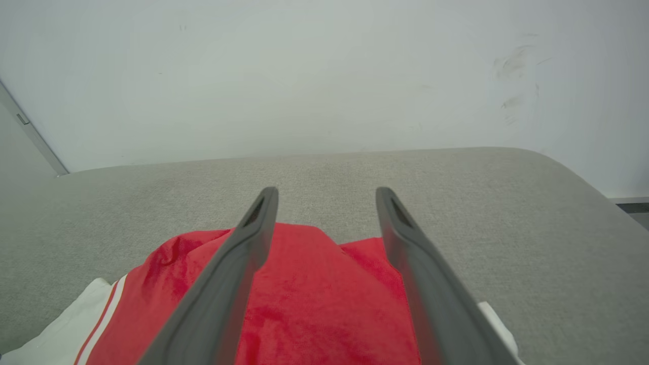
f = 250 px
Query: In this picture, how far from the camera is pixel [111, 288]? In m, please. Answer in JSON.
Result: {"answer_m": 0.252}
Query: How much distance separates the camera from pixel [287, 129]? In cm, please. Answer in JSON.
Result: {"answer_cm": 67.1}
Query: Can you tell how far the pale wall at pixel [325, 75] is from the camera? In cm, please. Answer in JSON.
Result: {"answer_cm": 58.9}
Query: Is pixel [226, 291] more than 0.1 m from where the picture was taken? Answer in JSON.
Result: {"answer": false}
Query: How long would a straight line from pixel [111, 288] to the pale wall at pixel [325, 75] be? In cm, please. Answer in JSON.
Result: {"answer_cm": 54.4}
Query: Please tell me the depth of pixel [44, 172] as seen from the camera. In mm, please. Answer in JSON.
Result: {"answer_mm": 796}
